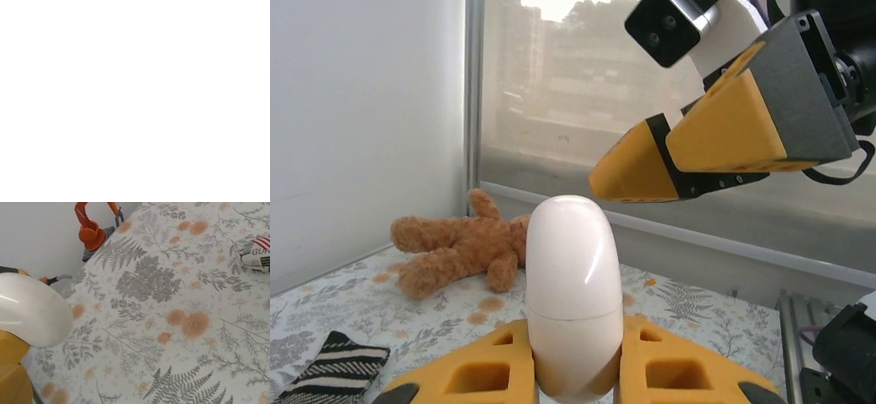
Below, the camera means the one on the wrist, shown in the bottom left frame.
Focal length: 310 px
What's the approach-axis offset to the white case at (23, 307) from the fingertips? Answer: Approximately 5.6 centimeters
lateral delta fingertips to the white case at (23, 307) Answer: Left 7.1 centimeters
